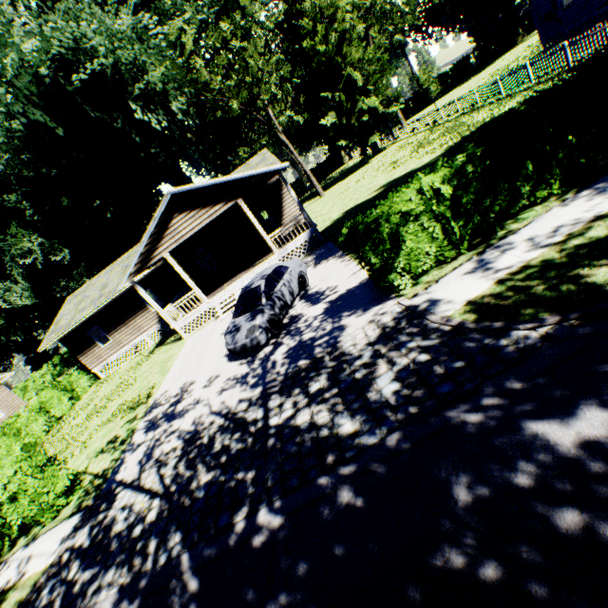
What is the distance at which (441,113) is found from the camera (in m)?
27.4

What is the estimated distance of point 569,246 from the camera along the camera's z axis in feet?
18.0

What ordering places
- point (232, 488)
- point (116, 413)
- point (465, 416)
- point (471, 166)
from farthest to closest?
point (116, 413) > point (471, 166) > point (232, 488) > point (465, 416)

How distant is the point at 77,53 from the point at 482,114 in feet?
97.1

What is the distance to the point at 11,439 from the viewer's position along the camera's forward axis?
1753 centimetres

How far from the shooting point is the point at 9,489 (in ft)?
27.8

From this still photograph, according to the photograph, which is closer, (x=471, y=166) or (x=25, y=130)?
(x=471, y=166)

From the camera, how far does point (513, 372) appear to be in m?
4.26

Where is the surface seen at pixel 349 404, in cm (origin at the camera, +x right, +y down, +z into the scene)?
(83, 185, 562)

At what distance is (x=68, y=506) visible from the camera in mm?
9242

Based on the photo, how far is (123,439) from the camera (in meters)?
11.1

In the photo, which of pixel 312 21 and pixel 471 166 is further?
pixel 312 21

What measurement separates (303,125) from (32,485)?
5481 cm

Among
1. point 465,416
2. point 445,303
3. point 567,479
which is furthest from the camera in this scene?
point 445,303

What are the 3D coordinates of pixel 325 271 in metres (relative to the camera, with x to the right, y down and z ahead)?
(0.91, -1.40, 12.95)

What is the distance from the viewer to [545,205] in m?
7.16

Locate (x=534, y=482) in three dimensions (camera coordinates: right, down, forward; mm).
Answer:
(2395, 1852, 3160)

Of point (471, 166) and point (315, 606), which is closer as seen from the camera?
point (315, 606)

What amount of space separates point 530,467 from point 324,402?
344cm

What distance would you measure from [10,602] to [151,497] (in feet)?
12.6

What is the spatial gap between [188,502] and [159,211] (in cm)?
1350

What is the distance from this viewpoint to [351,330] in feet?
25.6

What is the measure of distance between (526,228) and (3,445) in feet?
84.9
